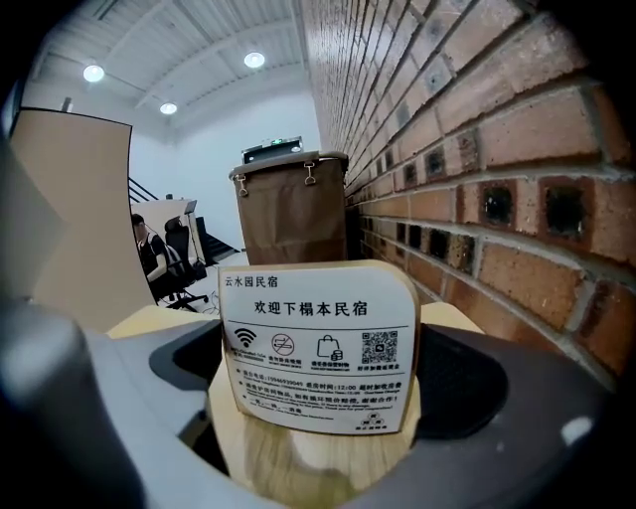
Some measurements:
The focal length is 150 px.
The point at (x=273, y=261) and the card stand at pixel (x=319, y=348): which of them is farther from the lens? It's the point at (x=273, y=261).
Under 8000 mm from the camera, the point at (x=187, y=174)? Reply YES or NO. YES
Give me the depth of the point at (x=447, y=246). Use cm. It's roughly 17.6 cm from the lens.
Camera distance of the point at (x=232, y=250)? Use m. Looks like 4.439 m.
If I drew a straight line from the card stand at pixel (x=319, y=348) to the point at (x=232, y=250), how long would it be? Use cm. Around 515.3 cm, point to point.
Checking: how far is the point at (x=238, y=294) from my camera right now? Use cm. Looks like 7.9 cm.
